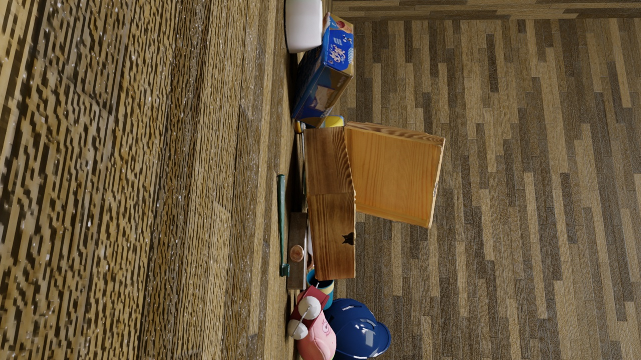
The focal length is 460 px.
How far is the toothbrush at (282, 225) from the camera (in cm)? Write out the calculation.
Edges: (281, 173), (284, 276)
Actual size across the view ≈ 17.9 cm
Size in pixels = √((284 - 281)² + (276 - 173)²) = 103 px
Distance = focal length · actual size / size in pixels = 460 · 17.9 / 103 = 79.9 cm
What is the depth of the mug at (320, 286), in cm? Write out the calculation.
Edges: (310, 269), (331, 304)
Actual size across the view ≈ 12.5 cm
Size in pixels = √((331 - 310)² + (304 - 269)²) = 41 px
Distance = focal length · actual size / size in pixels = 460 · 12.5 / 41 = 140.2 cm
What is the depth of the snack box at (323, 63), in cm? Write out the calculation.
Edges: (351, 23), (297, 121)
Actual size across the view ≈ 23.9 cm
Size in pixels = √((351 - 297)² + (121 - 23)²) = 112 px
Distance = focal length · actual size / size in pixels = 460 · 23.9 / 112 = 98.2 cm
